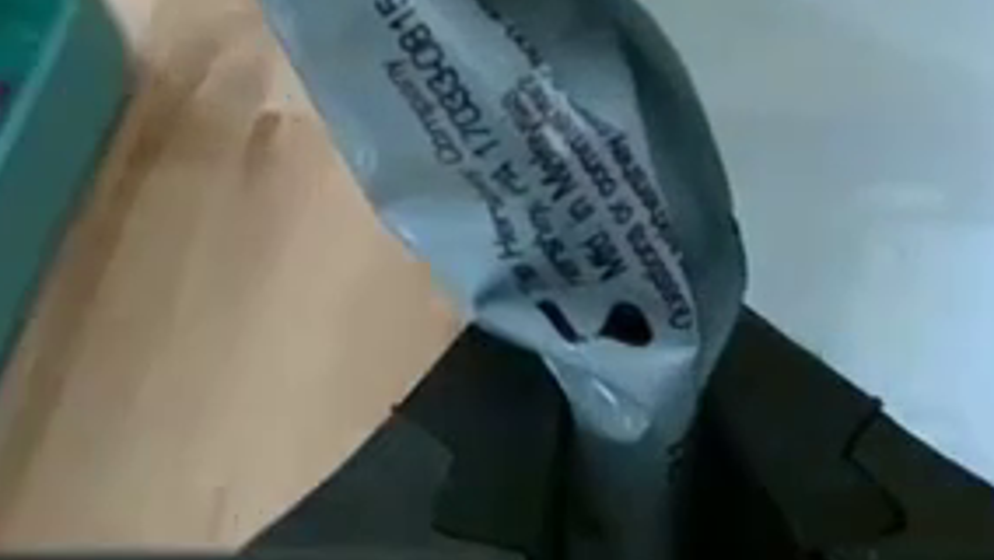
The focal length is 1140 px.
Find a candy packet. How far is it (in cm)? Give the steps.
Position in the image: (481, 57)
Edge pixels: (411, 245), (701, 105)
Size in the image = √((701 − 411)² + (245 − 105)²) = 322 px
Physical size ≈ 2.2 cm
Depth = focal length × physical size / size in the image = 1140 × 2.2 / 322 = 7.8 cm
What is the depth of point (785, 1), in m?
0.287
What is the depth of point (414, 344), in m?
0.310
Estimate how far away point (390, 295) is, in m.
0.321
